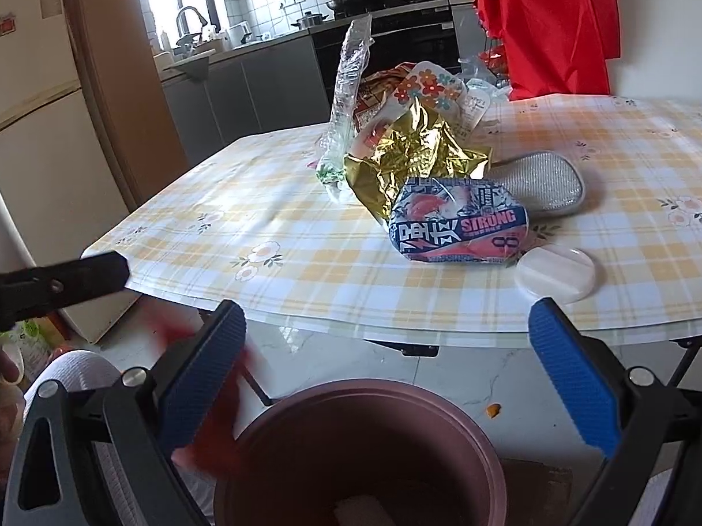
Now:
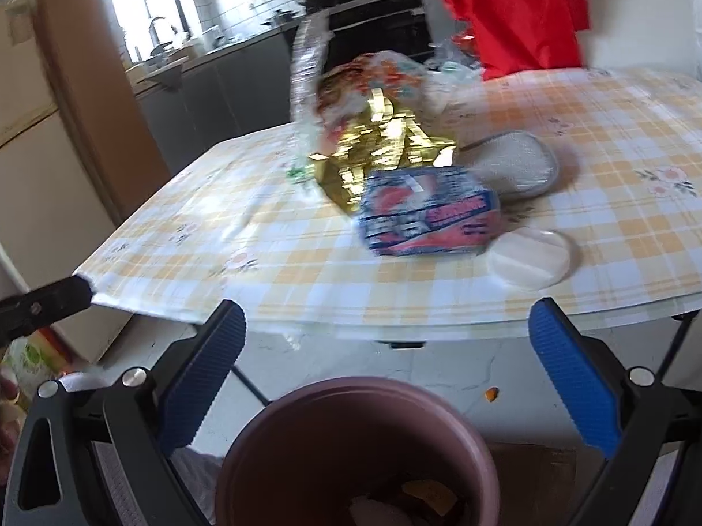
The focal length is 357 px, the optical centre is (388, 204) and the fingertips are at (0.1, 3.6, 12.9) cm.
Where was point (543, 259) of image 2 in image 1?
[569, 275]
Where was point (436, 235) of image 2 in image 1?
[468, 244]
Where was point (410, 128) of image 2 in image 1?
[445, 140]
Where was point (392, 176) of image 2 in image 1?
[426, 184]
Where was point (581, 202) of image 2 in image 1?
[605, 225]
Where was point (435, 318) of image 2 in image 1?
[463, 325]
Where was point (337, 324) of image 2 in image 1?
[363, 324]
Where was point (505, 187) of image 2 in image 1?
[533, 204]
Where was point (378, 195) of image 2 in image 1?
[411, 202]
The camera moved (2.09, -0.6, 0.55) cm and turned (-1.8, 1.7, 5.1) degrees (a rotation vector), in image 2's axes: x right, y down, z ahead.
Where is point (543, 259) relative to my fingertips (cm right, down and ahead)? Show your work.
Same point in image 1: (569, 275)
Lens distortion: too large to triangulate
Estimated depth ~ 25.3 cm
Right of the camera ~ 11.8 cm
Down from the camera ~ 4.2 cm
Offset = (right, down, depth) - fingertips = (11.8, 4.2, 25.3) - (0.1, 3.6, 12.9) = (11.7, 0.6, 12.4) cm
Is that point where the fingertips would close? no
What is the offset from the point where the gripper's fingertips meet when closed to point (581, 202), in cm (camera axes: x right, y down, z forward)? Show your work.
Same point in image 1: (605, 225)
Lens distortion: too large to triangulate
Estimated depth ~ 29.9 cm
Right of the camera ~ 18.1 cm
Down from the camera ~ -0.2 cm
Offset = (right, down, depth) - fingertips = (18.1, -0.2, 29.9) - (0.1, 3.6, 12.9) = (18.0, -3.8, 17.0) cm
Is that point where the fingertips would close? no
